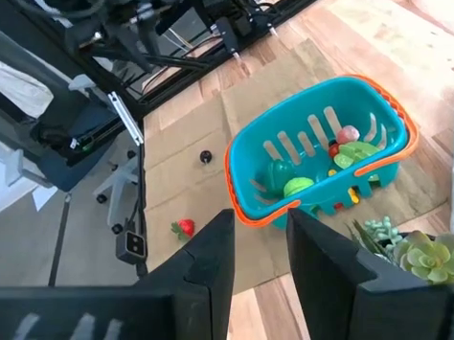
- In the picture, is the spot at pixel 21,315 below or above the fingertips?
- The spot at pixel 21,315 appears below the fingertips in the picture.
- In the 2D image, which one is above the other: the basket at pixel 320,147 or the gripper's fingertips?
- The basket at pixel 320,147 appears above the gripper's fingertips in the 2D image.
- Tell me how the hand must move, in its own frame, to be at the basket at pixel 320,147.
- Shift 12.5cm right, 9.2cm down and 38.7cm forward.
